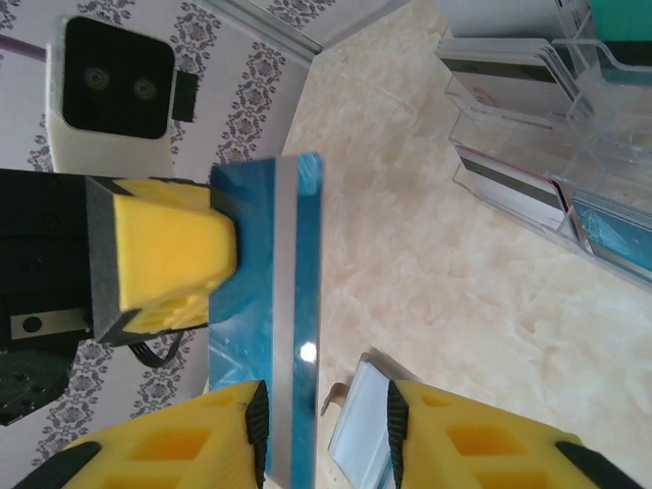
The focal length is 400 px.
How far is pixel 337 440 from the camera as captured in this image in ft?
1.206

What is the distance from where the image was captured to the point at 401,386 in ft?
0.276

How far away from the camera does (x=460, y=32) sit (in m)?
0.233

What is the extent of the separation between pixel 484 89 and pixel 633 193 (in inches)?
4.04

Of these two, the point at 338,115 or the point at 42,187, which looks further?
the point at 338,115

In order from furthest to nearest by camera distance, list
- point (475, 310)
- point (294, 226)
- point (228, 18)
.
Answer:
1. point (228, 18)
2. point (475, 310)
3. point (294, 226)

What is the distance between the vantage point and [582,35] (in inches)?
6.80

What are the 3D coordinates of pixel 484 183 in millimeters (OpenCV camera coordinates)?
(113, -46, 285)

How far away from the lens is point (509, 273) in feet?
0.913

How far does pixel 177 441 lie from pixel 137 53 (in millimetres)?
152

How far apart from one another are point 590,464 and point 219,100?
0.778 m

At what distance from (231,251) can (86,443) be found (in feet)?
0.201

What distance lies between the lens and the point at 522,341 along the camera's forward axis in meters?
0.257

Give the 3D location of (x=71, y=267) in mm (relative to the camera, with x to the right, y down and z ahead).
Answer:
(-99, 7, 155)

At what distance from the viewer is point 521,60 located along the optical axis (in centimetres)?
18.6

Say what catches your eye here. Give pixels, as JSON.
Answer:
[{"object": "rack", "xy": [530, 132]}]

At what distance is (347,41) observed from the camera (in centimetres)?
63.2

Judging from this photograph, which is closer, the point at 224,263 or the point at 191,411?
the point at 191,411
